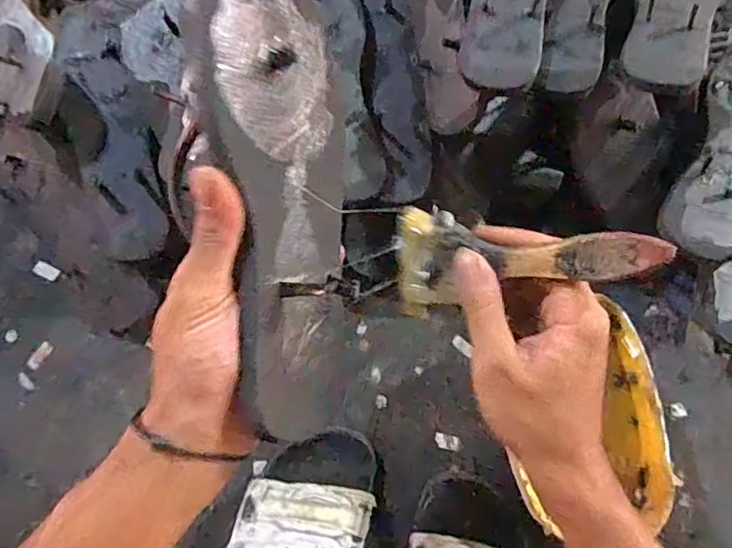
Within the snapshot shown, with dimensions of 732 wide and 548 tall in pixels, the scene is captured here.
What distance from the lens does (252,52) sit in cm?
26.8

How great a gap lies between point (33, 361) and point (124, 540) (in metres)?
0.359

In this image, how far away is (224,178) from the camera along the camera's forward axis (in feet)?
0.859

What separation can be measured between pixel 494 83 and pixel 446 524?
0.390 m

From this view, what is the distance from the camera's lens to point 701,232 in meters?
0.438

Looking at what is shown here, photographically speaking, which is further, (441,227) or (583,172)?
(583,172)

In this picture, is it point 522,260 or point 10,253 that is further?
point 10,253

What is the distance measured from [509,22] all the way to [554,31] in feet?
0.129

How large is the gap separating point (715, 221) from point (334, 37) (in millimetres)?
362

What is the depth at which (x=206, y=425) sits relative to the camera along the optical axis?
10.80 inches

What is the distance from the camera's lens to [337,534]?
19.08 inches

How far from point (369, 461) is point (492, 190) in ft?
0.912

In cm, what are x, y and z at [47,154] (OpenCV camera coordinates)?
(-31.2, -12.1, 58.6)

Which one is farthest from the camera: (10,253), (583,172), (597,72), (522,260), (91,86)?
(10,253)

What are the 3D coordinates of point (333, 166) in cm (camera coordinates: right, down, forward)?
(-2.7, -9.2, 48.0)

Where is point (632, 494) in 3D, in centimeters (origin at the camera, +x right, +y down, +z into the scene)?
(23.4, 19.2, 49.1)

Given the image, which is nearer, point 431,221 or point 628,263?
point 628,263

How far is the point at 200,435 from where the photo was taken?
0.276 m

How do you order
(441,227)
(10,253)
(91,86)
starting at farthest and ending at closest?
1. (10,253)
2. (91,86)
3. (441,227)

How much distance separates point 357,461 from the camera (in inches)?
21.37

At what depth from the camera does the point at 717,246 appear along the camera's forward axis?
0.437 m

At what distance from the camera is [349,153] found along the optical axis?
1.604 ft

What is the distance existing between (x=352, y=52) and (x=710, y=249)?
351 millimetres
